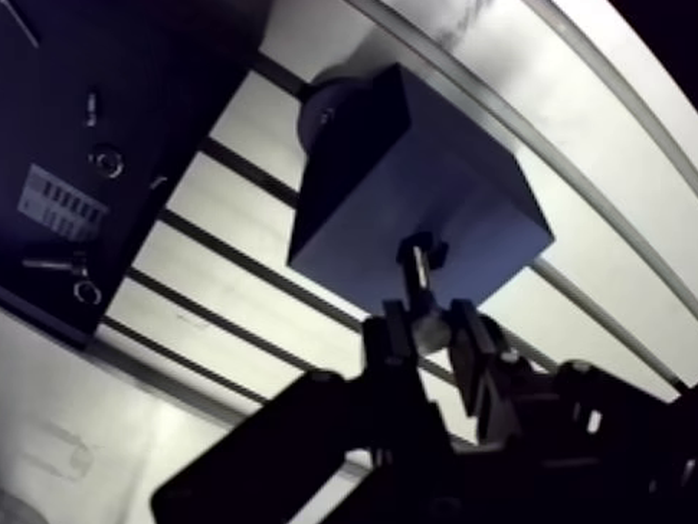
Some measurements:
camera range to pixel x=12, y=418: 0.393 meters
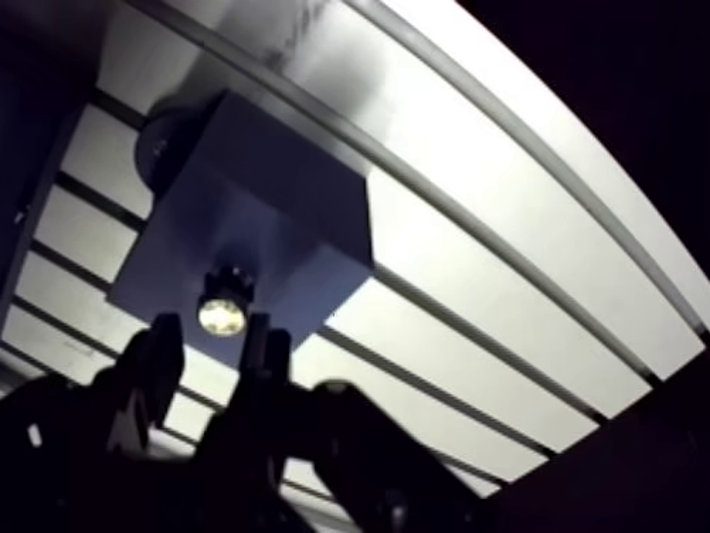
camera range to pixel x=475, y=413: 0.356 meters
